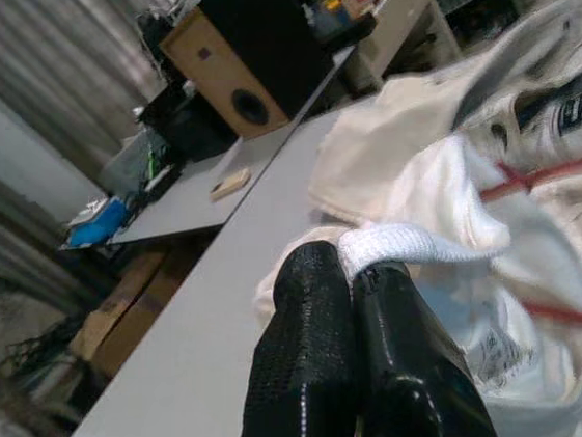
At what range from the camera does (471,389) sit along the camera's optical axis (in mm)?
60

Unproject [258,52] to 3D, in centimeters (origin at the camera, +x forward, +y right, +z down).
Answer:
(94.7, -7.1, -36.9)

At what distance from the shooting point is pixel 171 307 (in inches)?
29.05

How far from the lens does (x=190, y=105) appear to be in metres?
1.14

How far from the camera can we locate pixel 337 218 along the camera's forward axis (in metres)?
0.57

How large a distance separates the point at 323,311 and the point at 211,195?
2.988 ft

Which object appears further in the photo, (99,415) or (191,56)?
(191,56)

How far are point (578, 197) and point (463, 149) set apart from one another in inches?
7.94

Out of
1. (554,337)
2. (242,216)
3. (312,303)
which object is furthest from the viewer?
(242,216)

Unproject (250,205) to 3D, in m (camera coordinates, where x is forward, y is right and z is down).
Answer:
(0.827, -0.079, -0.025)

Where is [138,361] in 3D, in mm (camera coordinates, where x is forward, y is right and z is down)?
(677, -246, 231)

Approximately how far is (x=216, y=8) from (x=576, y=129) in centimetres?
76.8

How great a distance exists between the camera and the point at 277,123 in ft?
3.34

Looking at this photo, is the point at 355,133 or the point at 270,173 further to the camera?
the point at 270,173

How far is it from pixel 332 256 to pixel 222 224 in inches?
30.85

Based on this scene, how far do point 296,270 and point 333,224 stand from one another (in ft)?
1.64

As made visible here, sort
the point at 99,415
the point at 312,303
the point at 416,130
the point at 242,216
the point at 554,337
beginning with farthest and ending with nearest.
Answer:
the point at 242,216, the point at 99,415, the point at 416,130, the point at 554,337, the point at 312,303

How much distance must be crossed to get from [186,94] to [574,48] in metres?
0.97

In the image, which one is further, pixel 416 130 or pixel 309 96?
pixel 309 96

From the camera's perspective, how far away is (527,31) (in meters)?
0.44

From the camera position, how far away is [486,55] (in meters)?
0.42

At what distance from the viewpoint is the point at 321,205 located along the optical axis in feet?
1.80

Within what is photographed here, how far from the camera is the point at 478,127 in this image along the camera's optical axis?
39.7 centimetres
